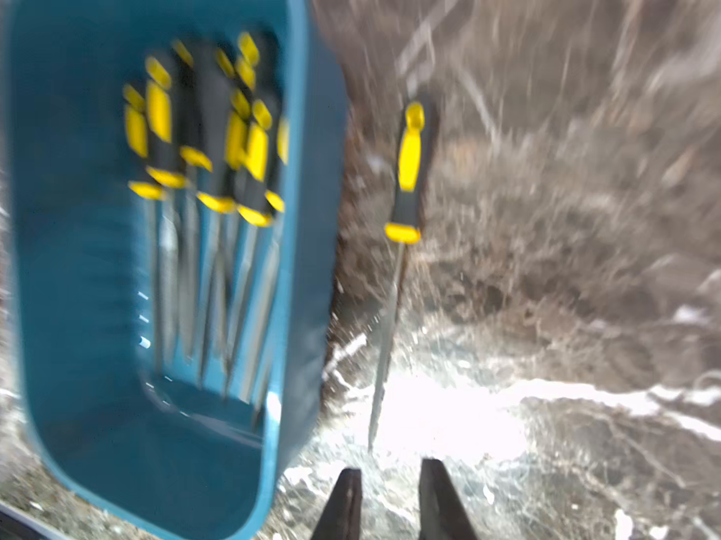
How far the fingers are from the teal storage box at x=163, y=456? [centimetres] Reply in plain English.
The teal storage box at x=163, y=456 lies roughly 16.7 cm from the fingertips.
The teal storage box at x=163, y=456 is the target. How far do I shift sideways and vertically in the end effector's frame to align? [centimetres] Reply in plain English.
The sideways and vertical offset from the gripper's axis to the teal storage box at x=163, y=456 is 12.9 cm left and 7.8 cm down.
